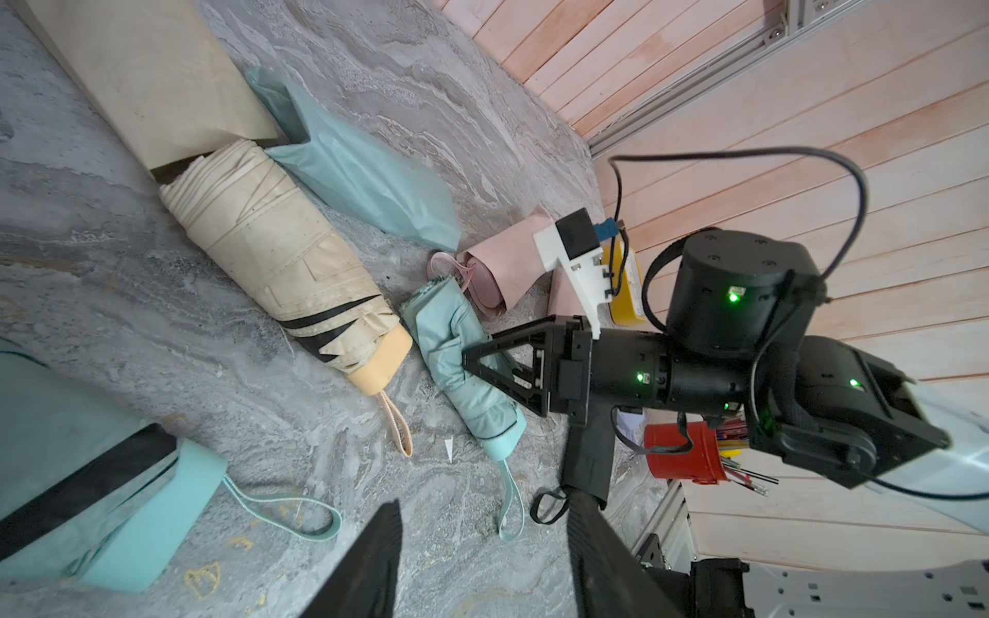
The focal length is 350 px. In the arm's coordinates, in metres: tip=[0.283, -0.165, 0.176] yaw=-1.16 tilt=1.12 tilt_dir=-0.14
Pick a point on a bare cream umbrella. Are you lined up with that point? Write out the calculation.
Bare cream umbrella: pixel (238, 204)
Going straight down, the gripper lands at: (283, 495)
Gap right in the image ≈ -0.061 m
Gap up in the image ≈ 0.128 m
Image right, in the arm's axes = (cos(yaw), sin(yaw)) = (cos(-1.16), sin(-1.16)) = (0.399, -0.917)
Image up, in the arm's axes = (-sin(yaw), cos(yaw)) = (0.917, 0.399)
Move = gap right × image right + gap up × image up = -0.061 × (0.399, -0.917) + 0.128 × (0.917, 0.399) = (0.093, 0.107) m
New position = tip + move = (0.283, -0.165) + (0.093, 0.107) = (0.376, -0.058) m
Length of the move = √(0.093² + 0.107²) = 0.142 m
Lined up (within 0.02 m)? 0.142 ≥ 0.02, so no
